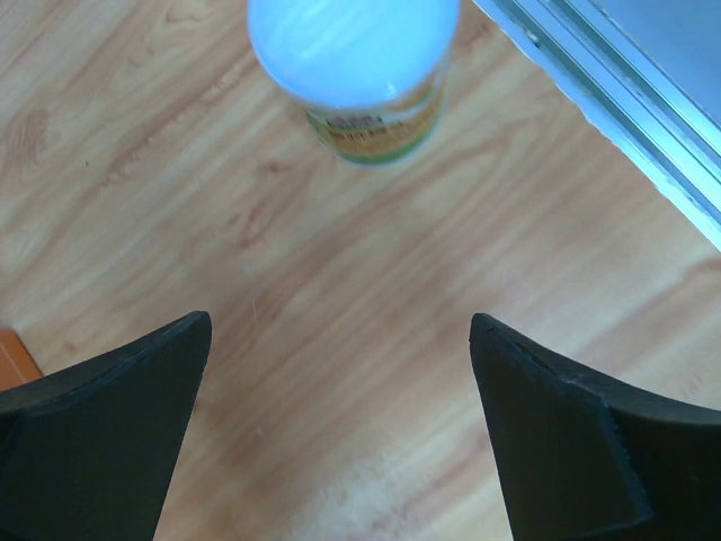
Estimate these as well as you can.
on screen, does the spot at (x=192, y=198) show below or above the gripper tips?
above
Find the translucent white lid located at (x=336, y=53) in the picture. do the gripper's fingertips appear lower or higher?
lower
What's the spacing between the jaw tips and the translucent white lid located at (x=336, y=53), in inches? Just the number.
3.7
